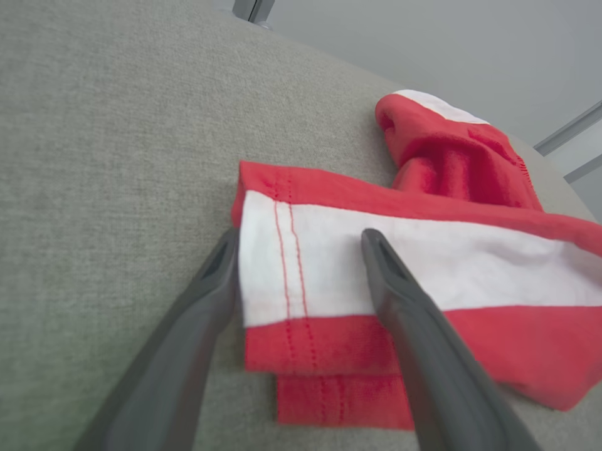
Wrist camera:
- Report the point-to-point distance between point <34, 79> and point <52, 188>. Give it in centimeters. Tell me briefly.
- The straight-line distance between point <34, 79> and point <52, 188> is 5.4 cm.
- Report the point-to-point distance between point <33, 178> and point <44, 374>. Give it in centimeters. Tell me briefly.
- The straight-line distance between point <33, 178> and point <44, 374> is 6.1 cm.
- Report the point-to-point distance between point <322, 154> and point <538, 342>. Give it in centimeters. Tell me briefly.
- The straight-line distance between point <322, 154> and point <538, 342> is 13.7 cm.
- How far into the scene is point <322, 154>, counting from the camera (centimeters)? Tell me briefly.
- The depth of point <322, 154> is 17.5 cm.
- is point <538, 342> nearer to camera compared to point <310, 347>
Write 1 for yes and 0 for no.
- 0
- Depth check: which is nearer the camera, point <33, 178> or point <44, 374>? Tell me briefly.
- Of point <33, 178> and point <44, 374>, the lower depth value goes to point <44, 374>.
